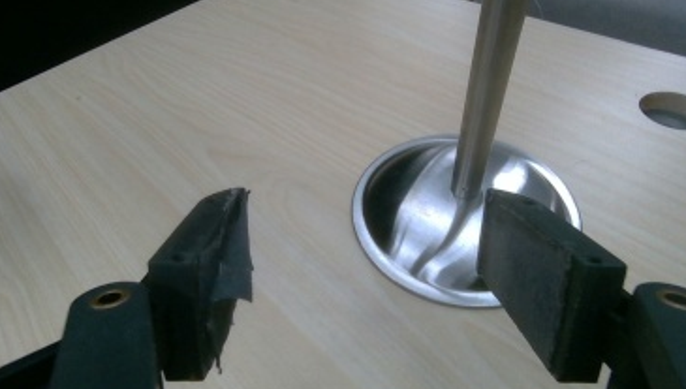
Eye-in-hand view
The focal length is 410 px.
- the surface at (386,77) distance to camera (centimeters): 38.2
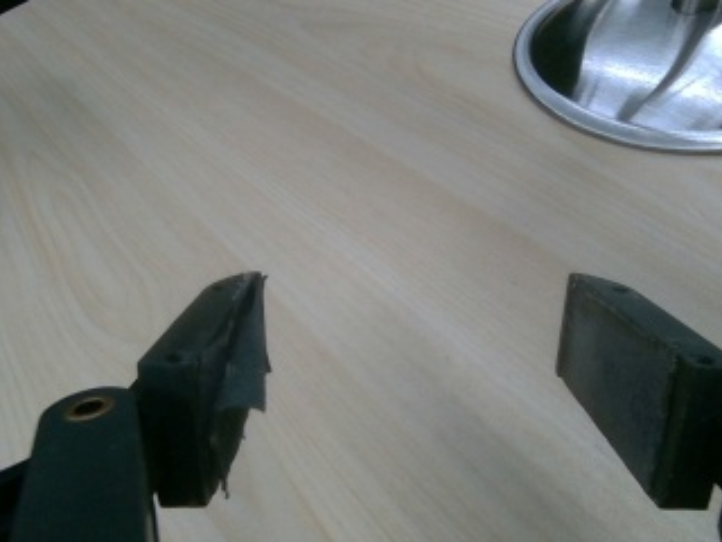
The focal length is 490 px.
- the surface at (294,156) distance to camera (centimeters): 23.3
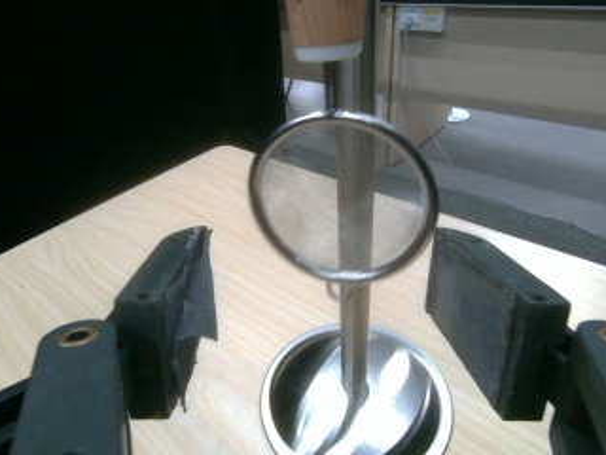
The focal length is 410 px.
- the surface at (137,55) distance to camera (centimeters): 113.9
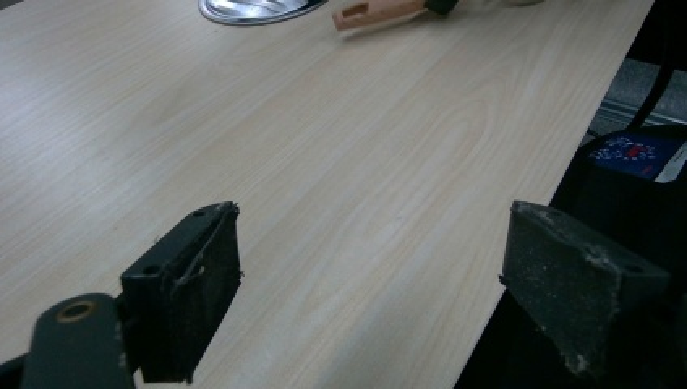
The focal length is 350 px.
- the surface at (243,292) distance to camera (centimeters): 15.9
